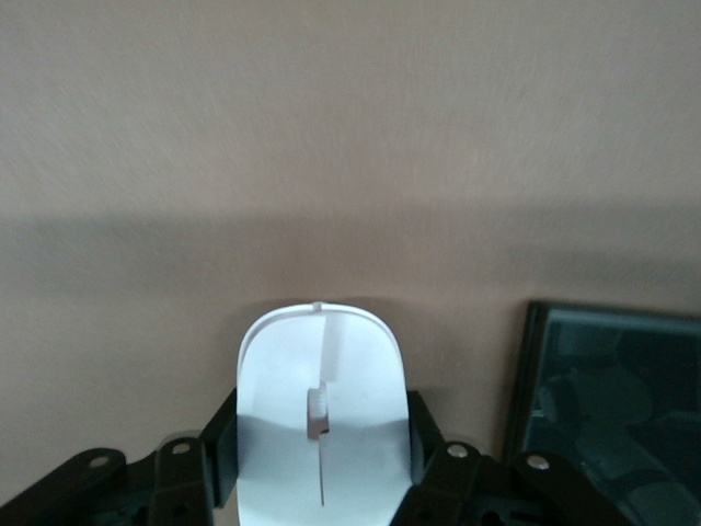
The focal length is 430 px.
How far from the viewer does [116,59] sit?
0.143m

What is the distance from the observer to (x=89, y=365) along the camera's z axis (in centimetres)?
16.2

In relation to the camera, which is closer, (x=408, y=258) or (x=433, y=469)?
(x=433, y=469)

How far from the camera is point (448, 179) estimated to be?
148mm

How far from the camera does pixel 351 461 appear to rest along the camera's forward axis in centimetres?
13.6

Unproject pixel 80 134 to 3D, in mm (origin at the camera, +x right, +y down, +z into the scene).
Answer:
(-96, -47, 148)

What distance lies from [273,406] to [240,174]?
0.079 metres

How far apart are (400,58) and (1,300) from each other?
171 mm

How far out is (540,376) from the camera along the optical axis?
0.146 meters

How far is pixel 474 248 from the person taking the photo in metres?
0.152

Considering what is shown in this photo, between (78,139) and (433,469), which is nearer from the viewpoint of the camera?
(433,469)

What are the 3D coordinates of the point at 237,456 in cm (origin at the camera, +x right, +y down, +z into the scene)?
(-3.7, 6.0, 13.4)

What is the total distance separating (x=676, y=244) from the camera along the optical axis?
15.1cm

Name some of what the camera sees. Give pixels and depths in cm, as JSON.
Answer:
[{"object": "white mouse", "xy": [322, 423], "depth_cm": 13.5}, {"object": "phone", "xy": [608, 411], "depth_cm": 14.8}]

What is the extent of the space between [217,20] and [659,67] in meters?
0.149

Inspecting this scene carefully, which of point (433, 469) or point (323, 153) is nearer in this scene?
point (433, 469)

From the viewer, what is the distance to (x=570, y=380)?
0.480ft

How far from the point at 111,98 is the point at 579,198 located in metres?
0.167
